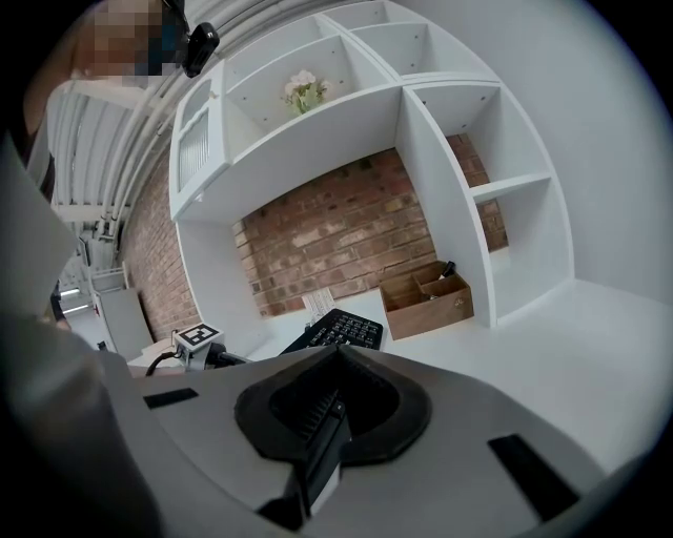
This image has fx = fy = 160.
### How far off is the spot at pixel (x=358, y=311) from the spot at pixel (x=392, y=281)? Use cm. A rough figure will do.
17 cm

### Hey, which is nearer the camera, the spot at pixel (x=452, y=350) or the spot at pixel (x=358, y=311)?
The spot at pixel (x=452, y=350)

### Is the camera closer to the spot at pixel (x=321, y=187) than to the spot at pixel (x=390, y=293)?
No

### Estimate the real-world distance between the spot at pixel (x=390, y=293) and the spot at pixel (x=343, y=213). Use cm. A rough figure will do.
33 cm

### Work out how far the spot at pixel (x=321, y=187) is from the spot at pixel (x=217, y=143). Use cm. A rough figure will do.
37 cm

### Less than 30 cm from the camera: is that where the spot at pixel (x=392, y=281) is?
No

